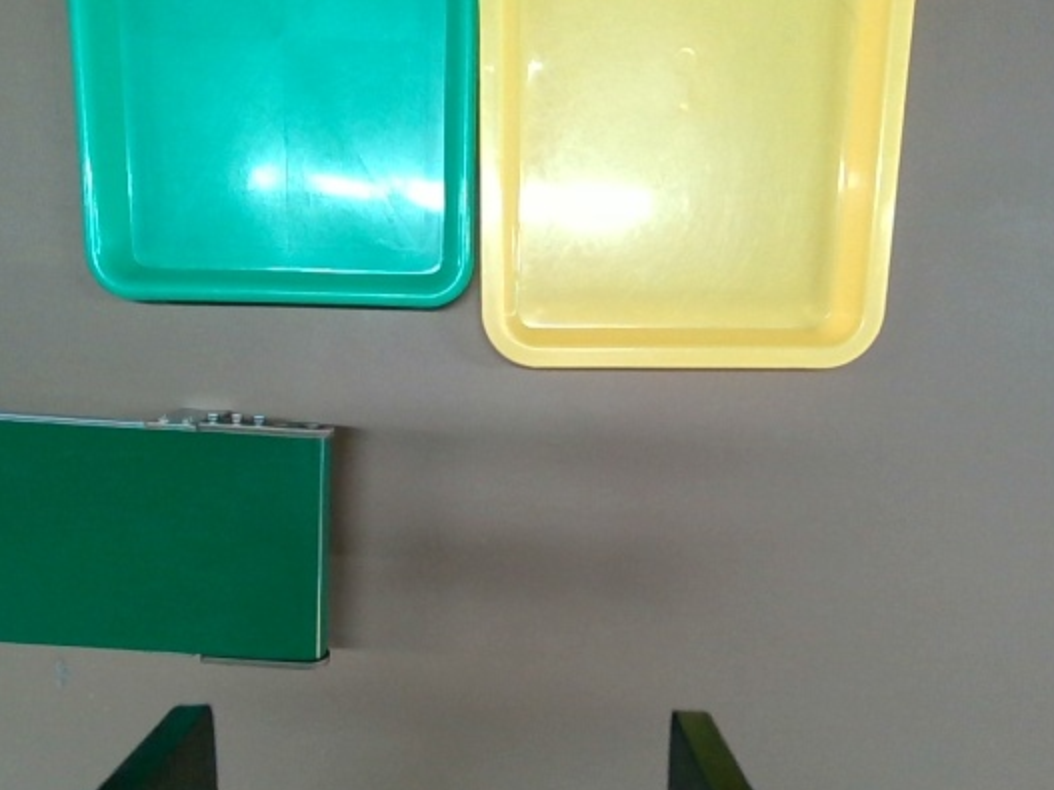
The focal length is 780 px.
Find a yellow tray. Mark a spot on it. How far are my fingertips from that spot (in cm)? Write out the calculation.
Where the fingertips would meet: at (450, 731), depth ~ 16.4 cm
Yellow tray: at (693, 125), depth ~ 50.7 cm
Ahead = object depth - fingertip depth = 50.7 - 16.4 = 34.3 cm
Right of the fingertips ~ 13.7 cm
Down from the fingertips ~ -27.3 cm
Total distance = sqrt(ahead**2 + right**2 + down**2) = sqrt(34.3**2 + 13.7**2 + (-27.3)**2) = 45.9 cm
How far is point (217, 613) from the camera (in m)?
0.501
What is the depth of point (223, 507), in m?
0.488
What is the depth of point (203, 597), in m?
0.499
